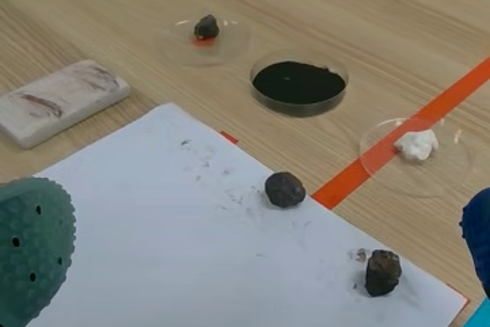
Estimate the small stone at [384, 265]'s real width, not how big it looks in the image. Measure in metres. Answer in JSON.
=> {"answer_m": 0.021}
